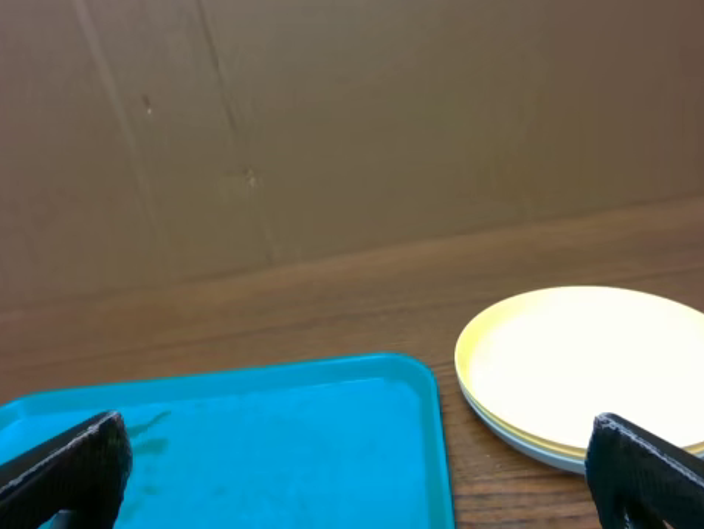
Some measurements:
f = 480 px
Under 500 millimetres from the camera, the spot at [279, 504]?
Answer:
yes
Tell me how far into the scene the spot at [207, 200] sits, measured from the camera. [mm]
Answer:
about 622 millimetres
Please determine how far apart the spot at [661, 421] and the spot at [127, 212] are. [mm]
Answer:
about 621 millimetres
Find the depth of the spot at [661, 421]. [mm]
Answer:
about 292 millimetres
